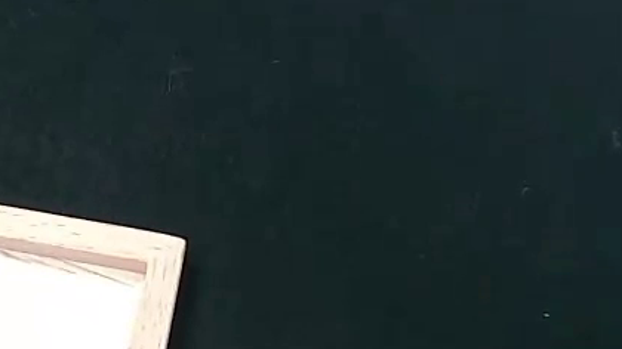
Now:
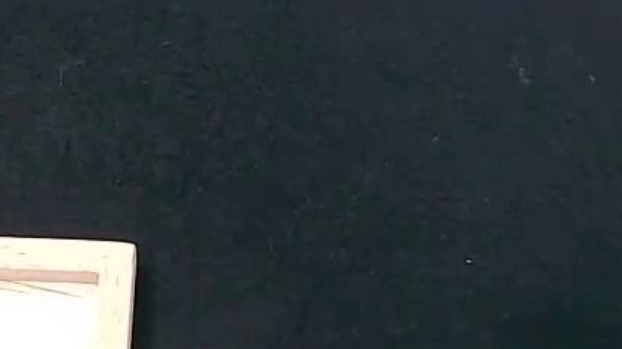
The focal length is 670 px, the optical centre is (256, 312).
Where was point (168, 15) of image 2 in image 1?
[277, 35]
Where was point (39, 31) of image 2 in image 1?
[152, 35]
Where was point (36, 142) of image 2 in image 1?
[138, 141]
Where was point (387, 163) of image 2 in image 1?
[475, 206]
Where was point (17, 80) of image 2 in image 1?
[126, 79]
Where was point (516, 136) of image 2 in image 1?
[605, 197]
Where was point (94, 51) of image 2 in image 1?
[202, 60]
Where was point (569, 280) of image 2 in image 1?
out of view
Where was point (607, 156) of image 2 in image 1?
out of view
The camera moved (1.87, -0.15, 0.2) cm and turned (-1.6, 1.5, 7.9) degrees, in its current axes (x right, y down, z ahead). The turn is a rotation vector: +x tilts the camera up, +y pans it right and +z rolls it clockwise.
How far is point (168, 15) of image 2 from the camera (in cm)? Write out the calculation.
In image 1: (277, 35)
Lens distortion: small
Without the rotation = (277, 35) rotated by (1.6, -1.5, -7.9) degrees = (220, 14)
Shift in x = 220 - 168 = 52 px
Pixels from centre = 220 - 256 = -36 px
Depth = (focal length · move right - pixels from centre · move ahead) / shift = (670 · 1.87 - (-36) · 0.2) / 52 = (1252.9 - (-7.2)) / 52 = 1260.1 / 52 = 24.2 cm
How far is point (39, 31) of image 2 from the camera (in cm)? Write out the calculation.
In image 1: (152, 35)
Lens distortion: small
Without the rotation = (152, 35) rotated by (1.6, -1.5, -7.9) degrees = (94, 30)
Shift in x = 94 - 39 = 55 px
Pixels from centre = 94 - 256 = -162 px
Depth = (focal length · move right - pixels from centre · move ahead) / shift = (670 · 1.87 - (-162) · 0.2) / 55 = (1252.9 - (-32.4)) / 55 = 1285.3 / 55 = 23.4 cm
